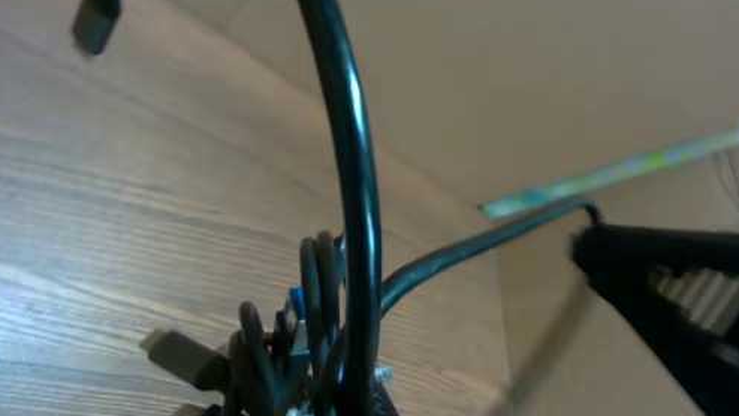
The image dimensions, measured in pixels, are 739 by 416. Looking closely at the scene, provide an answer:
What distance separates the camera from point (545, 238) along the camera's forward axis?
1.044 m

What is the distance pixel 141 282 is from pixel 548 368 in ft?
2.563

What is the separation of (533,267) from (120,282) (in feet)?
2.736

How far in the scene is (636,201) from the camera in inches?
37.48

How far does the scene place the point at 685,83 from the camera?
74.9 cm

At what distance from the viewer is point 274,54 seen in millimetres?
691

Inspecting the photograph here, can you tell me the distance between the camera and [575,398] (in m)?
0.887

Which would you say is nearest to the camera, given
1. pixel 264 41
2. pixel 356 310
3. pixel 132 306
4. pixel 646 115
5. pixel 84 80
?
pixel 356 310

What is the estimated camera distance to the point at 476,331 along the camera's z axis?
0.923 metres

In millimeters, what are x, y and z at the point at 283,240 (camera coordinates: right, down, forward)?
(-110, 41, 616)

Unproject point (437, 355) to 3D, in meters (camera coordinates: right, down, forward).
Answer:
(0.112, 0.243, 0.797)

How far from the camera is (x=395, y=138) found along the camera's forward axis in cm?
86.7

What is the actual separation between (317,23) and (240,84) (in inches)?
23.77

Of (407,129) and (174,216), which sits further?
(407,129)

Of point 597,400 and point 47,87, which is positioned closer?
point 47,87

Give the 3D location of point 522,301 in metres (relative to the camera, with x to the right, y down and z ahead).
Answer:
(0.320, 0.196, 1.024)

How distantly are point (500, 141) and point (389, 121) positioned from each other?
206mm

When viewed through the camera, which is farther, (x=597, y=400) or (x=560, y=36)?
(x=597, y=400)

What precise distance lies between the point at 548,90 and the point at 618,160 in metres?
0.273

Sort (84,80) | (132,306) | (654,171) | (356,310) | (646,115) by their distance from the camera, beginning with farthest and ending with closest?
(654,171)
(646,115)
(84,80)
(132,306)
(356,310)

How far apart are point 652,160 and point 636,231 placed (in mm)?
879

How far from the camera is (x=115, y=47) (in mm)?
517

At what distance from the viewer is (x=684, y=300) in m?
0.175
